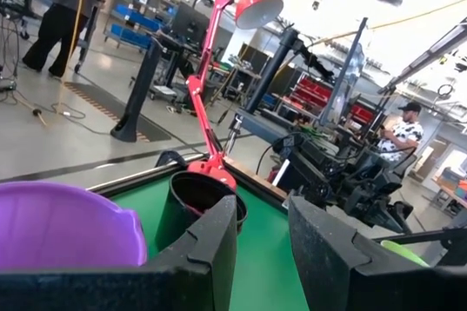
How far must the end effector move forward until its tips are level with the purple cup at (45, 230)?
Estimated 6.4 in.
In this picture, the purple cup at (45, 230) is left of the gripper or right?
Pretty sure it's left.
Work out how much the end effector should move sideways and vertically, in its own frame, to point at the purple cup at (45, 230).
Go 8.7 in left and 4.8 in down.
